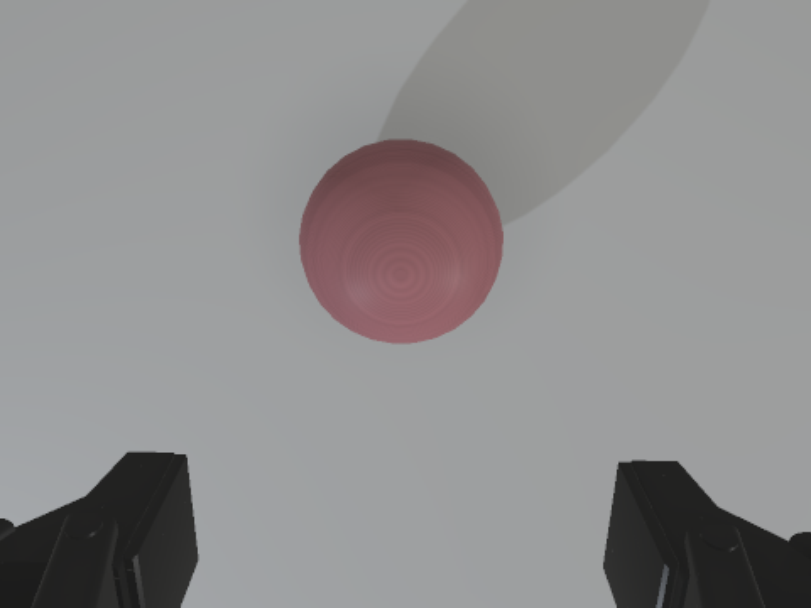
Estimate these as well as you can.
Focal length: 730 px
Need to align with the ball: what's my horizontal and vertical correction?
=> 0.1 cm to the left and 1.1 cm up
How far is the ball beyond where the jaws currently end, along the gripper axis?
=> 11.7 cm
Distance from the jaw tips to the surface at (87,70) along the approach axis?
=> 18.8 cm
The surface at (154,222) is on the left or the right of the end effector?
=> Left
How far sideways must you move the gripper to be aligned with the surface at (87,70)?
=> 12.1 cm to the left
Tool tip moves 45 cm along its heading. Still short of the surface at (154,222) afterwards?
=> No
